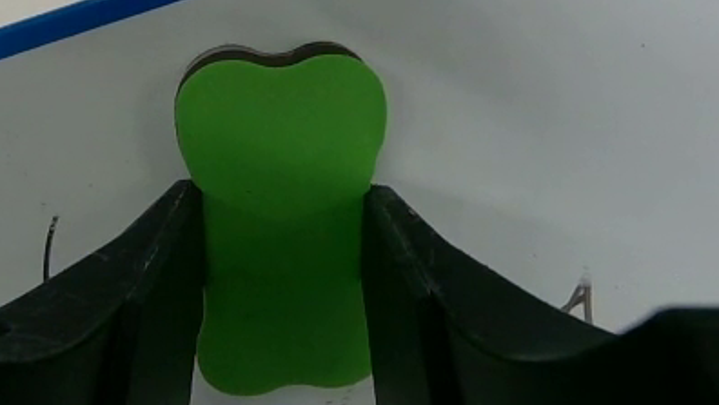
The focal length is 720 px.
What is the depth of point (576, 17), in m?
0.16
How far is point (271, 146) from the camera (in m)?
0.14
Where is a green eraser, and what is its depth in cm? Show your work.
Pixel: (280, 120)
Endpoints: (275, 54), (304, 385)
Size in pixels = √((304 − 275)² + (385 − 54)²) = 332 px
Physical size ≈ 6.7 cm
Depth = focal length × physical size ÷ size in pixels = 720 × 6.7 ÷ 332 = 14.5 cm
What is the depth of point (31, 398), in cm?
5.1
